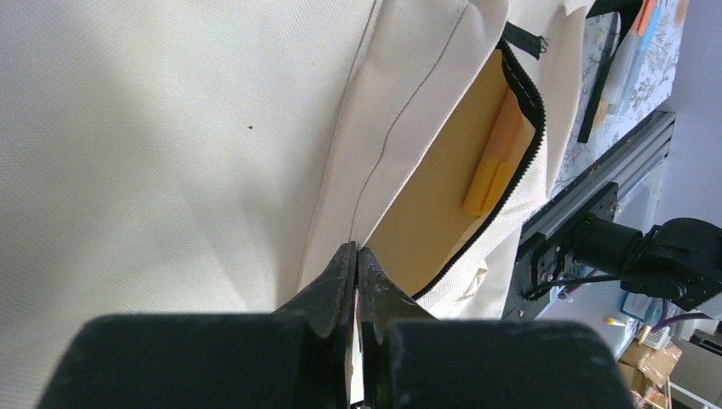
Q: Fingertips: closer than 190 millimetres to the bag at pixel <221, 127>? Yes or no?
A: yes
